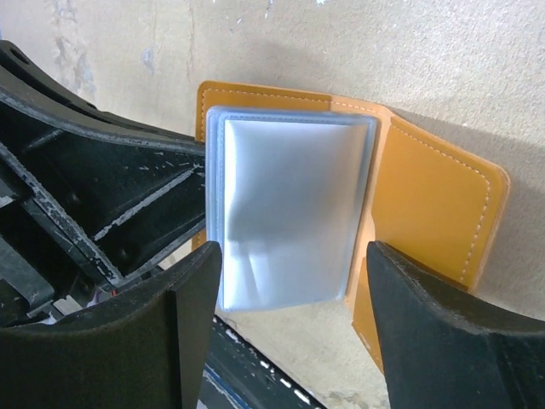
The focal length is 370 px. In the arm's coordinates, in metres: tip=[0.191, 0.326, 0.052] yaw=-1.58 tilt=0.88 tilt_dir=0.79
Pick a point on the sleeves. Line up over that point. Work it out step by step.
Sleeves: at (291, 204)
Spot straight below the gripper: (309, 240)
Gap right in the picture ≈ -0.004 m
Gap up in the picture ≈ 0.017 m
Picture right, in the arm's axes = (cos(yaw), sin(yaw)) = (cos(-1.58), sin(-1.58)) = (-0.009, -1.000)
Picture up, in the arm's axes = (-sin(yaw), cos(yaw)) = (1.000, -0.009)
Move = gap right * picture right + gap up * picture up = -0.004 * (-0.009, -1.000) + 0.017 * (1.000, -0.009) = (0.017, 0.004) m
Goal = tip + move = (0.191, 0.326) + (0.017, 0.004) = (0.208, 0.330) m
Distance to move = sqrt(0.017^2 + 0.004^2) = 0.017 m
Lined up before the move (within 0.02 m)? 0.017 < 0.02, so yes
